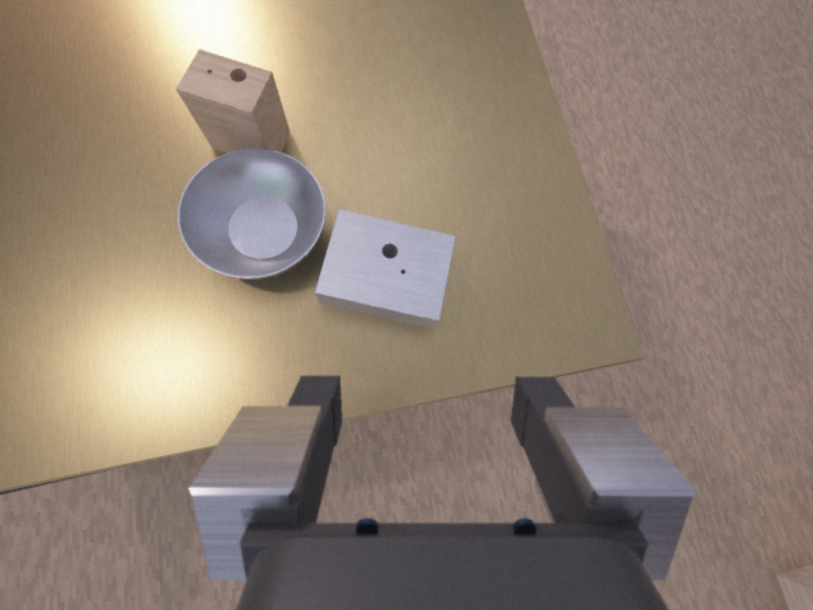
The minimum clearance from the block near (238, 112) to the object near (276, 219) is 6 millimetres.
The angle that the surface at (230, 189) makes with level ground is 37°.
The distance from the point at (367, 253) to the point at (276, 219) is 105 millimetres.
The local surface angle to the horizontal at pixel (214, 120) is 90°.
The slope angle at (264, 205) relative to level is 0°.
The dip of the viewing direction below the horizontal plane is 75°.
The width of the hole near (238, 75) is 14 millimetres.
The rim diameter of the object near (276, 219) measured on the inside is 123 millimetres.
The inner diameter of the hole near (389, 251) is 14 millimetres.
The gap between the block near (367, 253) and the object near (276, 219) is 9 millimetres.
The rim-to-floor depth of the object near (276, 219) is 34 millimetres.
